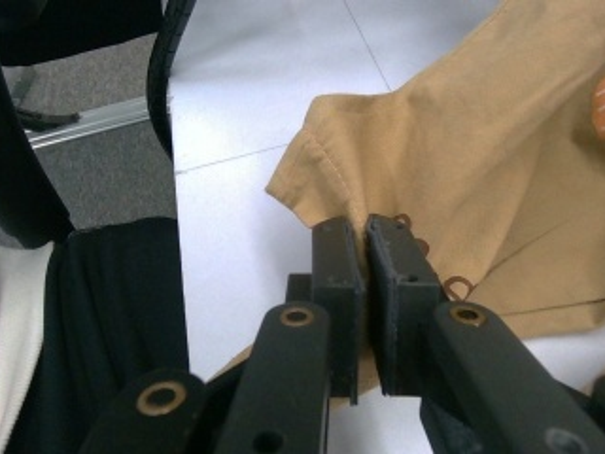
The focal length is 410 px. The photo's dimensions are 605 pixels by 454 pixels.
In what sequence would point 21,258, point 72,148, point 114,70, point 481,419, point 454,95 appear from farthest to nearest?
point 114,70, point 72,148, point 21,258, point 454,95, point 481,419

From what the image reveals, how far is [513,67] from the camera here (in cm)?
12.4

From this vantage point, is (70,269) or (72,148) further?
(72,148)

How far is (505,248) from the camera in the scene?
0.460 ft

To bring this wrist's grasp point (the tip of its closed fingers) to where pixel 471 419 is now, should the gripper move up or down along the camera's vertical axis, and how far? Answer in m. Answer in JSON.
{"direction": "down", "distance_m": 0.019}

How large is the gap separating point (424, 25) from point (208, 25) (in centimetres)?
12.3

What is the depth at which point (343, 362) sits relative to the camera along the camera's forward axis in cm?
7.7

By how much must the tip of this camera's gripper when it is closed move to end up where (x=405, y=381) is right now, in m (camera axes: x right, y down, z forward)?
(0.006, 0.023, -0.035)

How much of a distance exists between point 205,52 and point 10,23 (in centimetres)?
11.5

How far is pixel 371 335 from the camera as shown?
0.088m

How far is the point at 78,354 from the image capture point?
237 mm

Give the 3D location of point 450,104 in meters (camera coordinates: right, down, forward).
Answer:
(0.047, -0.039, 0.128)

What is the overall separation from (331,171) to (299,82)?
107mm

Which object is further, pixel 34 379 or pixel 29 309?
pixel 29 309

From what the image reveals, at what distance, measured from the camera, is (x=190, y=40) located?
236mm

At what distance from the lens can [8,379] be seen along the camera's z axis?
0.731 ft

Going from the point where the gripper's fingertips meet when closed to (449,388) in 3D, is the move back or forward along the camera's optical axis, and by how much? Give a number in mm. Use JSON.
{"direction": "back", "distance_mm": 47}

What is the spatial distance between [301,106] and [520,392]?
0.560 ft

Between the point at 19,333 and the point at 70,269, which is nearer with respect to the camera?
the point at 19,333

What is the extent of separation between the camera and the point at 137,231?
0.313 m

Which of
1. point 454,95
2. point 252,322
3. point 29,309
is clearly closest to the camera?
point 454,95

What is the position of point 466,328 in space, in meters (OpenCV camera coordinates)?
(0.026, 0.016, 0.065)

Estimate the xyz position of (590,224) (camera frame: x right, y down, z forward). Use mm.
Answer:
(103, -1, 141)

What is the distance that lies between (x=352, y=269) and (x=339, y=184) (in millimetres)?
42

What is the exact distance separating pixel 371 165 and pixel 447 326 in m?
0.075

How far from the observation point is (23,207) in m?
0.376

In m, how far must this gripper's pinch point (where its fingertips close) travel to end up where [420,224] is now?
0.031
